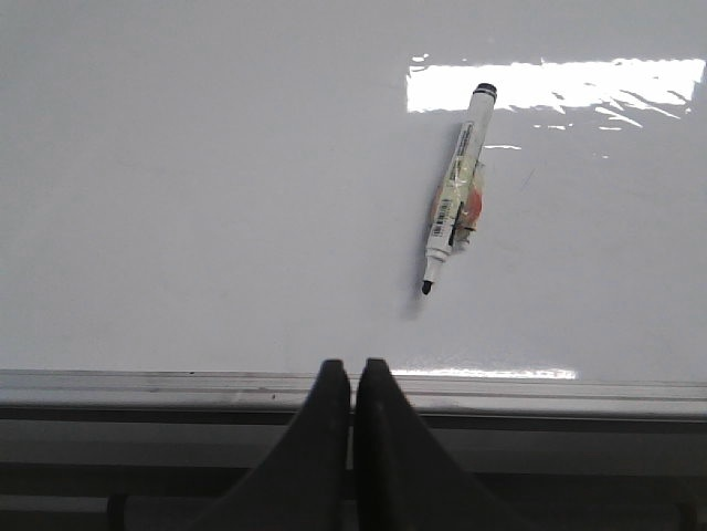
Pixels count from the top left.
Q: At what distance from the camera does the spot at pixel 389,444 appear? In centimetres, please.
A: 8.1
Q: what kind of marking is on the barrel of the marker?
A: printed dark text
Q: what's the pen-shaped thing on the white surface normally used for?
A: writing or drawing
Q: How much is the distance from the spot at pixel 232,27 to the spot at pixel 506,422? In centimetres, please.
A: 30.9
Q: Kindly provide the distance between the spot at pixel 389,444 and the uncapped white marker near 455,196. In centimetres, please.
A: 25.1
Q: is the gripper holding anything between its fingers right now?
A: No, nothing is between the gripper's fingers.
